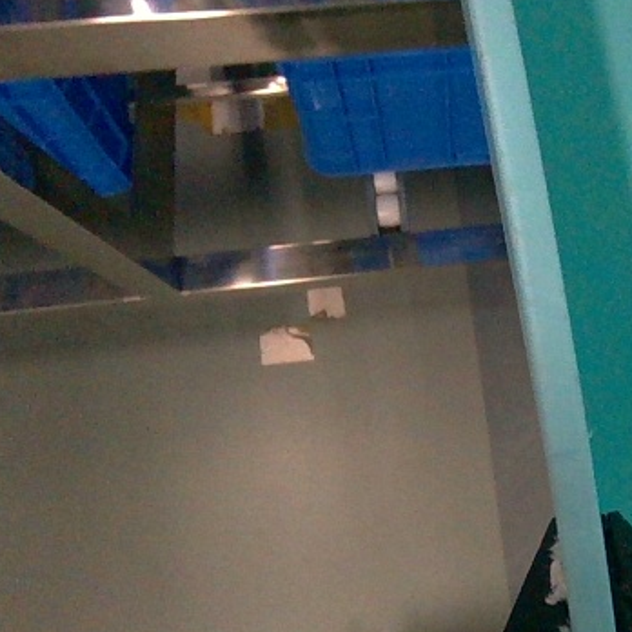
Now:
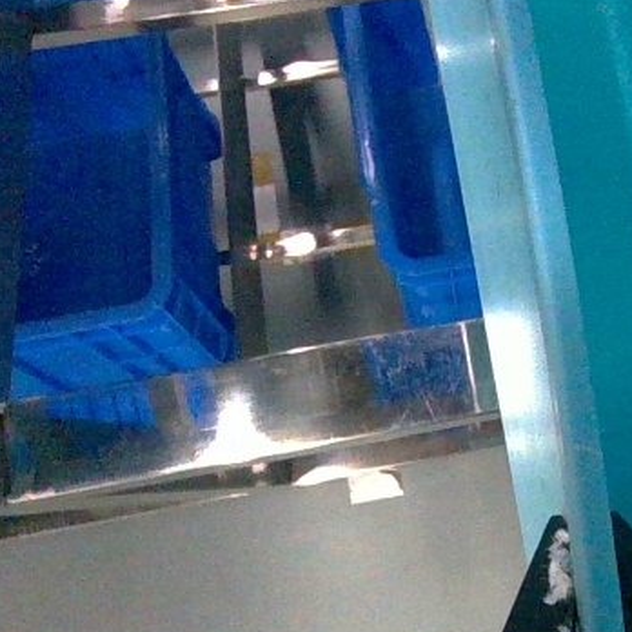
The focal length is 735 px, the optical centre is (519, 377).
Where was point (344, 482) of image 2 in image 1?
[253, 337]
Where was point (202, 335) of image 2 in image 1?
[97, 128]
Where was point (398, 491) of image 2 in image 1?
[310, 355]
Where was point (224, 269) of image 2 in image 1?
[133, 105]
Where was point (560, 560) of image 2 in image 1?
on the gripper
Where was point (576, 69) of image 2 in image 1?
out of view
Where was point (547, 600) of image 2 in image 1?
on the gripper
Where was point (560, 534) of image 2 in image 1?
on the gripper
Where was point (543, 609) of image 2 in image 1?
on the gripper
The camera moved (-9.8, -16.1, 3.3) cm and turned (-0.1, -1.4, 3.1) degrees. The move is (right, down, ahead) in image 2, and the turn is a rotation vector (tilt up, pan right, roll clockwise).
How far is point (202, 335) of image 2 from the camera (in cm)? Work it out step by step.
Same point in image 1: (97, 128)
Lens distortion: small
With the camera's turn undone = (97, 128) rotated by (0.1, 1.4, -3.1) degrees = (108, 152)
Shift in y = 152 - 335 = -183 px
Pixels from centre = 152 - 377 = -225 px
Depth = (focal length * move down - pixels from centre * move ahead) / shift = (735 * (-16.1) - (-225) * 3.3) / (-183) = (-11833.5 - (-742.5)) / (-183) = -11091 / (-183) = 60.6 cm
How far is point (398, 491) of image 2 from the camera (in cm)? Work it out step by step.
Same point in image 1: (310, 355)
Lens distortion: small
With the camera's turn undone = (310, 355) rotated by (0.1, 1.4, -3.1) degrees = (328, 365)
Shift in y = 365 - 491 = -126 px
Pixels from centre = 365 - 377 = -12 px
Depth = (focal length * move down - pixels from centre * move ahead) / shift = (735 * (-16.1) - (-12) * 3.3) / (-126) = (-11833.5 - (-39.6)) / (-126) = -11793.9 / (-126) = 93.6 cm
